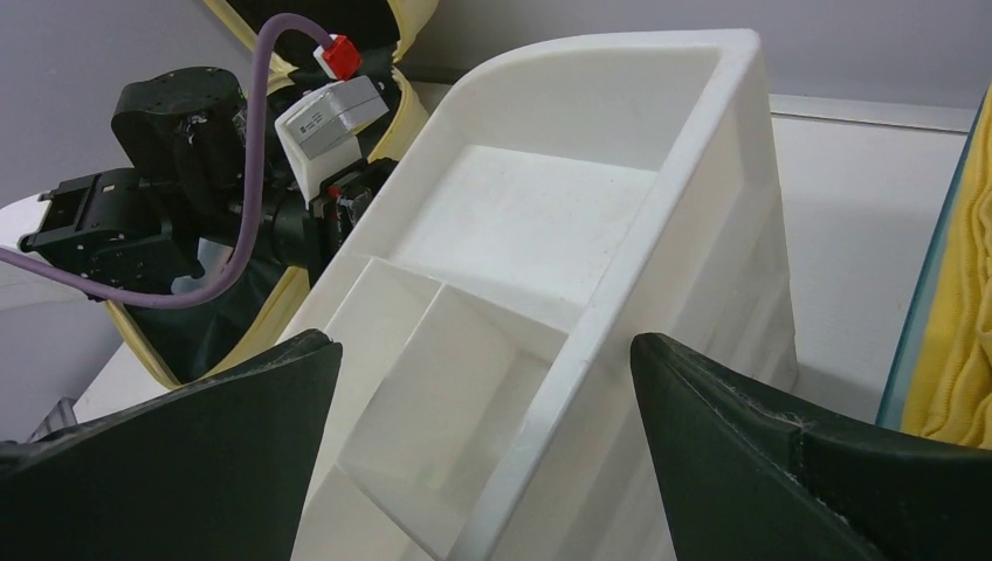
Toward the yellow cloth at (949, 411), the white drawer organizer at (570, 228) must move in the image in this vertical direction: down.
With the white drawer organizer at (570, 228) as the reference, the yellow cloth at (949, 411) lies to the right in the picture.
